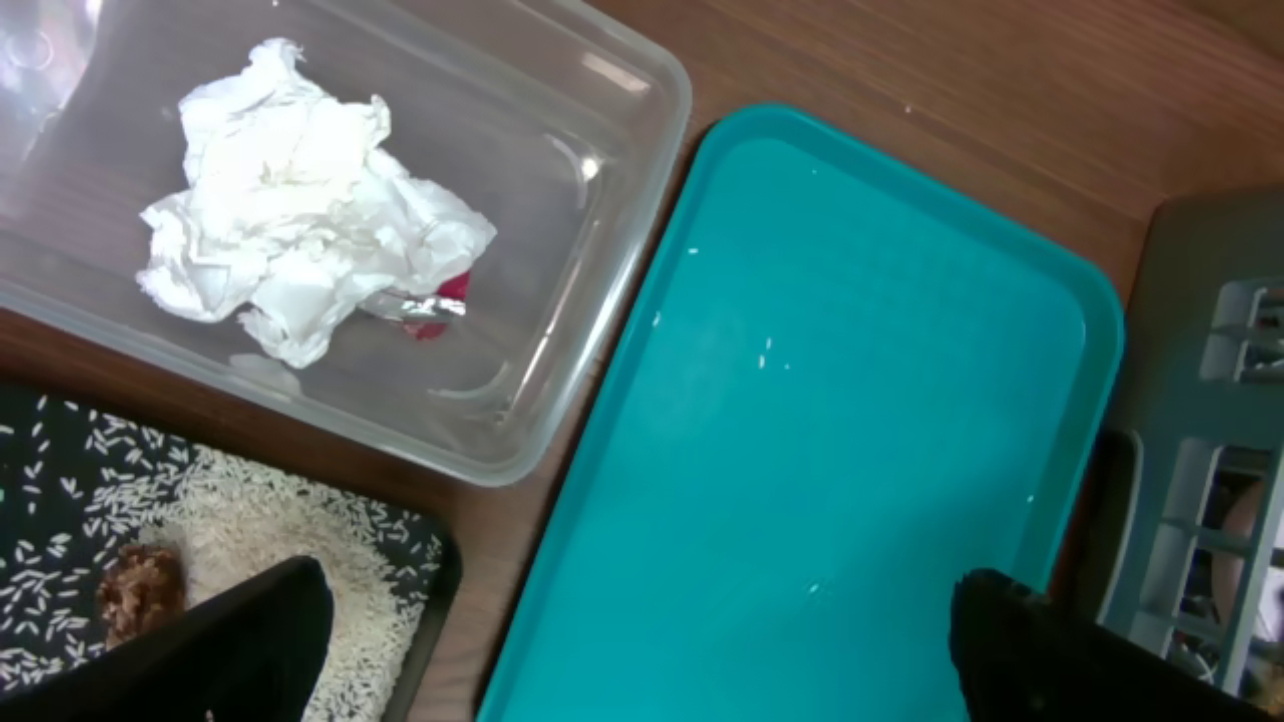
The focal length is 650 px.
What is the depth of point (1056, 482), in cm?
41.3
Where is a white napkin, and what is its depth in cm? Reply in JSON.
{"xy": [305, 227], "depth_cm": 27.2}
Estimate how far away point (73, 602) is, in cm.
29.5
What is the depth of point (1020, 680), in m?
0.08
